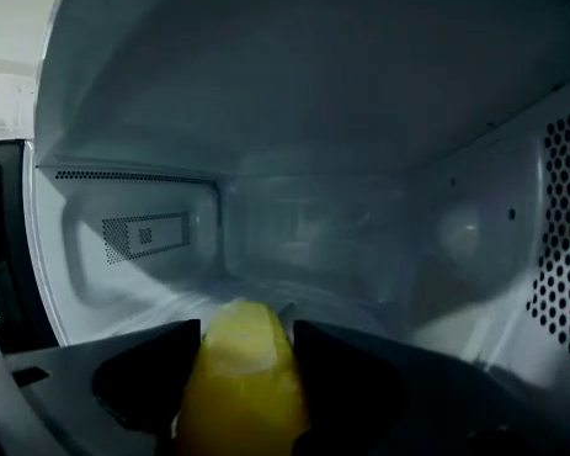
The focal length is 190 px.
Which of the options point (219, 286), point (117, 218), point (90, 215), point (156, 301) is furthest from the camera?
point (219, 286)

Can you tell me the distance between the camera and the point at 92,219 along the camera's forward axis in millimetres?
125

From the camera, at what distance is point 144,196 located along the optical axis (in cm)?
18.7

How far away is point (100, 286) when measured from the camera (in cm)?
13.3

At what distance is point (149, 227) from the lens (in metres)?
0.200

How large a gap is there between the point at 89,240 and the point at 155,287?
0.348ft

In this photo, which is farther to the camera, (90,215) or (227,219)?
(227,219)

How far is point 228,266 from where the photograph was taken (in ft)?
1.042

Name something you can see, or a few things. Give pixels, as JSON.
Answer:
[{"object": "yellow corn", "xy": [238, 411]}]

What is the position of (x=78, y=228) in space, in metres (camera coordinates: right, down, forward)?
(-0.191, 0.001, 0.110)

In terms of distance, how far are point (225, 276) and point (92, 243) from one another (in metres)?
0.213

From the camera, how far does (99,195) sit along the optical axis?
0.129 meters

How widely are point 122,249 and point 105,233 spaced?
0.099 feet

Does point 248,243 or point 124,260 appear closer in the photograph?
point 124,260

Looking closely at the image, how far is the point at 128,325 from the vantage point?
0.478ft

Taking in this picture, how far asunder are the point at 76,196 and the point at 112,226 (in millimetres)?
54

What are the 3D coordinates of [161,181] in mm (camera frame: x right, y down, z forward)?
(-160, -62, 206)

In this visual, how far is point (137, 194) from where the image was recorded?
0.176 metres
